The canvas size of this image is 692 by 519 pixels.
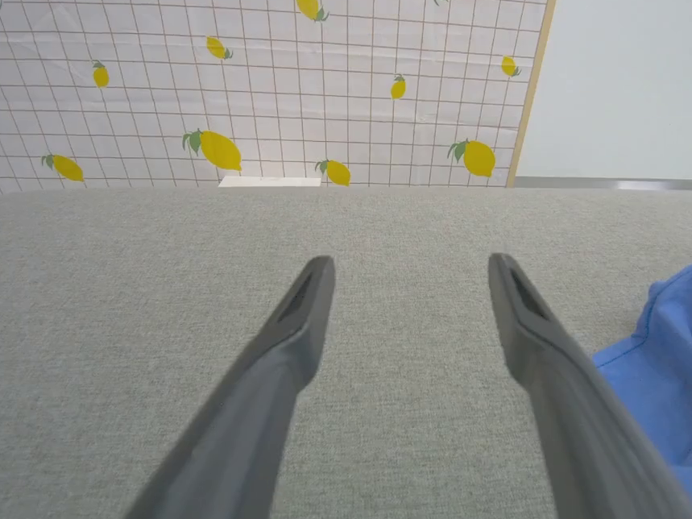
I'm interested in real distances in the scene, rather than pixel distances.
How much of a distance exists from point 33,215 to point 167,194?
0.354ft

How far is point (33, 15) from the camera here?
2.404 feet

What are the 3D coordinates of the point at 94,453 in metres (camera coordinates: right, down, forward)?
(-0.109, 0.085, 0.186)

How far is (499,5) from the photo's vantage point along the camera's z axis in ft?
2.306

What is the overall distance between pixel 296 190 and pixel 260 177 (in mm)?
545

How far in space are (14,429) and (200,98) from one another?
76.0cm

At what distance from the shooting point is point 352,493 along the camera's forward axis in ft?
0.549

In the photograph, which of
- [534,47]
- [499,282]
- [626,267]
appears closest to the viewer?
[499,282]

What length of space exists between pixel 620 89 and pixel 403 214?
990 mm

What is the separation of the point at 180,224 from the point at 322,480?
0.809ft

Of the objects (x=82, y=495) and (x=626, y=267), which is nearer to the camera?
(x=82, y=495)

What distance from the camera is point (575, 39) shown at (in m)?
0.872

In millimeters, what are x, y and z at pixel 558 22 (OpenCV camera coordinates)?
(509, -574, 853)

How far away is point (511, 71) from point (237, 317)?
0.796 m

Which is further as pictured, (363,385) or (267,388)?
(363,385)

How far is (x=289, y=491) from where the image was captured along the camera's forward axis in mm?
169

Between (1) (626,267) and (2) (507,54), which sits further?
(2) (507,54)

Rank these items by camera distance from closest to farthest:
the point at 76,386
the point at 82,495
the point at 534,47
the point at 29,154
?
1. the point at 82,495
2. the point at 76,386
3. the point at 534,47
4. the point at 29,154

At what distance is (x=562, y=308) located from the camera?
0.245m

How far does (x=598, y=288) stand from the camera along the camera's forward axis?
0.260m

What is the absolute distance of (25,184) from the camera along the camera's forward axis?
3.070 ft

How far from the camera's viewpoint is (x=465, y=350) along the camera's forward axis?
0.221 m

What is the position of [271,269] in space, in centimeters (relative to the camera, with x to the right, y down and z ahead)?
(-5.1, 0.7, 28.4)
